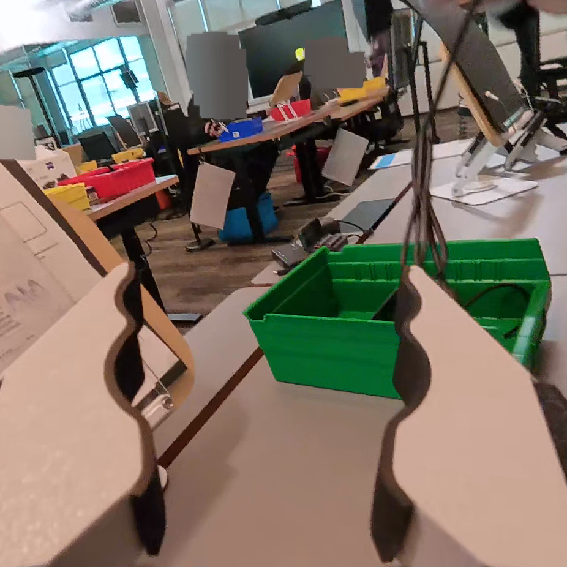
The range offset of the surface at column 564, row 209 beyond the surface at column 354, row 279 is 23cm.
The picture puts the surface at column 451, row 539 at a depth of 6cm.
The z-distance from the camera to the surface at column 262, row 147 is 379cm.
The distance between the lens and the surface at column 106, row 379 is 9cm.
